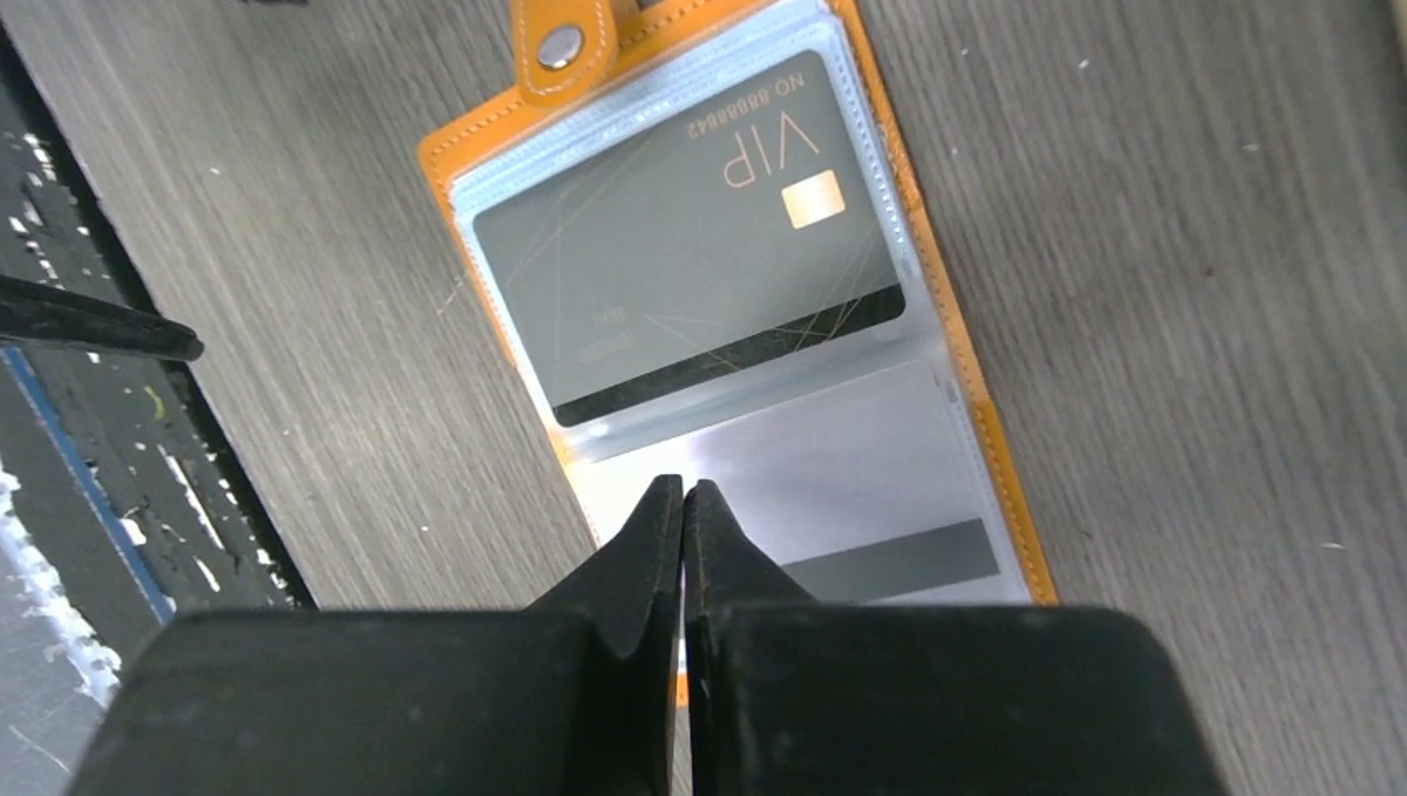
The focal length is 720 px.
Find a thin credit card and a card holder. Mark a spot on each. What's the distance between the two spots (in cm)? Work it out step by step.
Thin credit card: at (686, 257), depth ~ 15.1 cm
Card holder: at (681, 203), depth ~ 14.8 cm
Offset in the image plane ~ 1.1 cm
Depth offset = 15.1 - 14.8 = 0.3 cm
Distance = sqrt(offset in the image plane**2 + depth offset**2) = sqrt(1.1**2 + 0.3**2) = 1.1 cm
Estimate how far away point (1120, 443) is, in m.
0.147
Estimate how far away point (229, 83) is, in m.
0.187
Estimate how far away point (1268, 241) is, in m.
0.129
